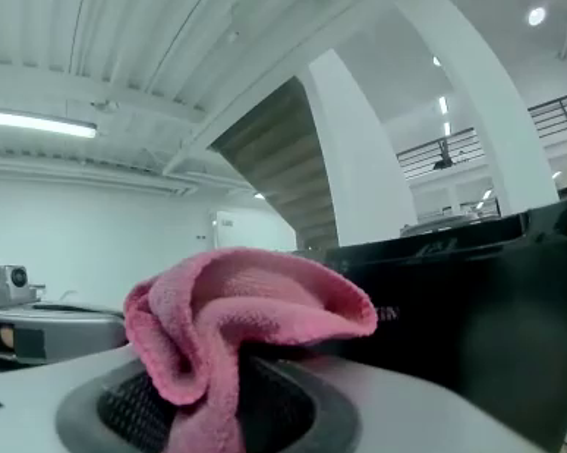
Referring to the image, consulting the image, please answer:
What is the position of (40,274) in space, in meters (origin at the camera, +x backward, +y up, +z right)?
(-1.650, -0.637, -2.976)

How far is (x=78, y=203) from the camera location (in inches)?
86.48

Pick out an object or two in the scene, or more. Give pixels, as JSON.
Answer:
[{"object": "cloth", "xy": [233, 336]}]

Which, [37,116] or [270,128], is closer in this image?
[37,116]

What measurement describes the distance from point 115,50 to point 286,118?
1.75 m

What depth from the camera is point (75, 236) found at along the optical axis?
2.11m

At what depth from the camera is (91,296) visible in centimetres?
214.3

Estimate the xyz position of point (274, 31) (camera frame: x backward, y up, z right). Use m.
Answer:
(-1.480, 1.527, 0.046)

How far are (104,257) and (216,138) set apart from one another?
2.26 meters

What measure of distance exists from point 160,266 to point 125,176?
58.90 inches

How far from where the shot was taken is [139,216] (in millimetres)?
2920

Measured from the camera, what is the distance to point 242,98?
6.113ft

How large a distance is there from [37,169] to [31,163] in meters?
0.11

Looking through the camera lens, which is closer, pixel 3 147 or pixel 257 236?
pixel 3 147

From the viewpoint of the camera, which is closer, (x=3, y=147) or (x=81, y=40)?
(x=81, y=40)

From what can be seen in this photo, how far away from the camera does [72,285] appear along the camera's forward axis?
6.462 feet

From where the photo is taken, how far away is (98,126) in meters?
1.84

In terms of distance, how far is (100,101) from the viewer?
1.23 meters
